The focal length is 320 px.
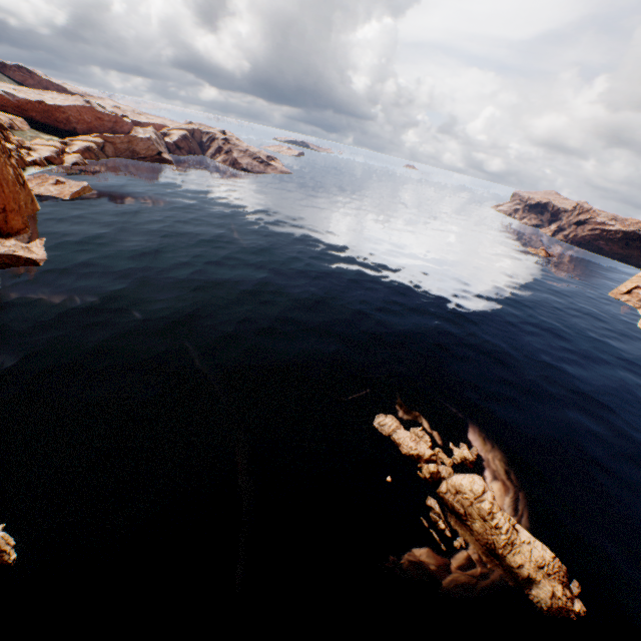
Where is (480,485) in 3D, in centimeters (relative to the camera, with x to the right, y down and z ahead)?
(1195, 1233, 2398)

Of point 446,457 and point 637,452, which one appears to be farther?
point 637,452

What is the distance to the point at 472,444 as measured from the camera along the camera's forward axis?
3080 centimetres

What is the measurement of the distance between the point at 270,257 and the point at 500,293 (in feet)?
158

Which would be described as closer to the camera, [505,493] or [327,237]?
[505,493]

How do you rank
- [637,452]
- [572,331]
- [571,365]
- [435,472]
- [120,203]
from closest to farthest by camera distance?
[435,472] < [637,452] < [571,365] < [572,331] < [120,203]

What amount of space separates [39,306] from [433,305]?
178 feet

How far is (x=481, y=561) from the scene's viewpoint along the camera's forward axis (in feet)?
72.1

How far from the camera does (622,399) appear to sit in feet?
140

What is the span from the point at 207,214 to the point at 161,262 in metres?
28.1

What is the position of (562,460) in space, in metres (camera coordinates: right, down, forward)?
(23.68, 13.68, 31.38)

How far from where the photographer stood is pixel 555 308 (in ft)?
219

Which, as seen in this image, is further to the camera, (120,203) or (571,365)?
(120,203)

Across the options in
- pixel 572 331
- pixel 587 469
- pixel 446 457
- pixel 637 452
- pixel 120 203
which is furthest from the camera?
pixel 120 203

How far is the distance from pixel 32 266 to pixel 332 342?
3941 centimetres

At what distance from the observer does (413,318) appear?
5009cm

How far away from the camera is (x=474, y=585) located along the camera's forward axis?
67.8ft

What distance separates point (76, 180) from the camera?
74125mm

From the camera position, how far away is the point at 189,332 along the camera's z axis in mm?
36375

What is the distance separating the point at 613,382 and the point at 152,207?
88076 millimetres

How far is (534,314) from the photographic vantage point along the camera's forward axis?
6156 cm

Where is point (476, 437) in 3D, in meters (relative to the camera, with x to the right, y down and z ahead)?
(15.38, 11.52, 31.66)

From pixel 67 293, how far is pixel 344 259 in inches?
1796
